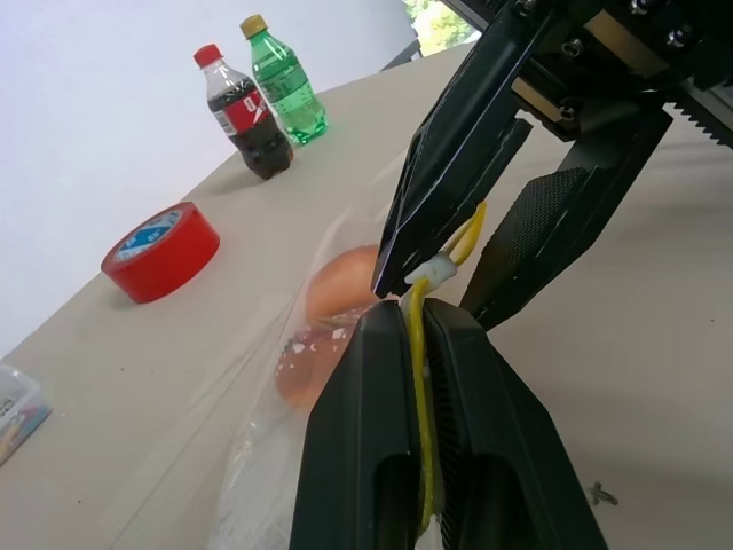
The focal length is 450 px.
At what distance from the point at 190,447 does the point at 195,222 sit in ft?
0.844

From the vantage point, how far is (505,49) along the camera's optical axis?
9.5 cm

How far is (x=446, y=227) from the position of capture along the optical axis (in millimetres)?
100

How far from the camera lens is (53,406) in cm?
37.5

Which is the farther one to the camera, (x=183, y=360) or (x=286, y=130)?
(x=286, y=130)

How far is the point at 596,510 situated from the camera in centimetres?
13.9

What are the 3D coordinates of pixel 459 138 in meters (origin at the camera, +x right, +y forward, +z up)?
(0.019, 0.093, 0.029)

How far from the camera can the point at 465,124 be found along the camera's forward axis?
0.093m

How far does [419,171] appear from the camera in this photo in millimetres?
94

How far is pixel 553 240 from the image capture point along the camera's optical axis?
0.100 metres

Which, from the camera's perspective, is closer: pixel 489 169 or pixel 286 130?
pixel 489 169

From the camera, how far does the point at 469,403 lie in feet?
0.210

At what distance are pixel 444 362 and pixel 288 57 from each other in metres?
0.541

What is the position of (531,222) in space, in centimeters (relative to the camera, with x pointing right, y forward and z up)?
(3.8, 10.6, 1.3)

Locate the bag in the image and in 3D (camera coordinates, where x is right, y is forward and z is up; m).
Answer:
(247, 460), at (-0.059, 0.222, -0.090)

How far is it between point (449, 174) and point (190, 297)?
0.368 meters

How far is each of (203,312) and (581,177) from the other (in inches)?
13.22

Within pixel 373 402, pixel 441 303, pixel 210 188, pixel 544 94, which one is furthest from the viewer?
pixel 210 188
